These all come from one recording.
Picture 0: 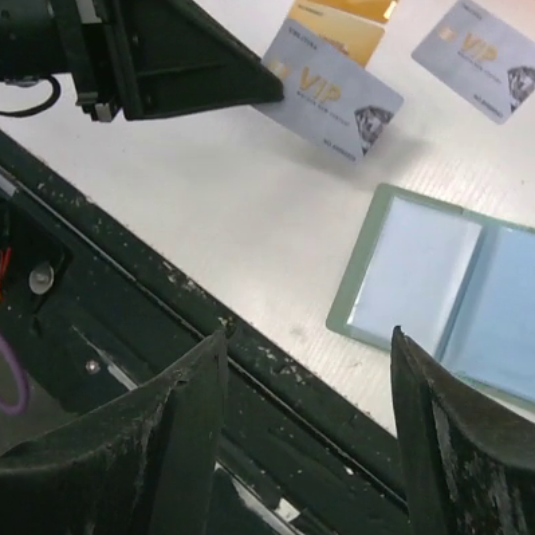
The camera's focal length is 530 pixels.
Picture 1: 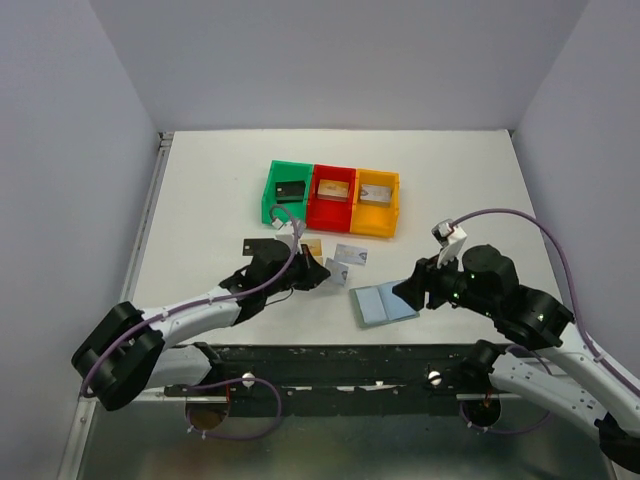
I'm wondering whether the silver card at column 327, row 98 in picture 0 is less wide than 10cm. yes
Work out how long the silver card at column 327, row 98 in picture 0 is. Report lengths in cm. 7.9
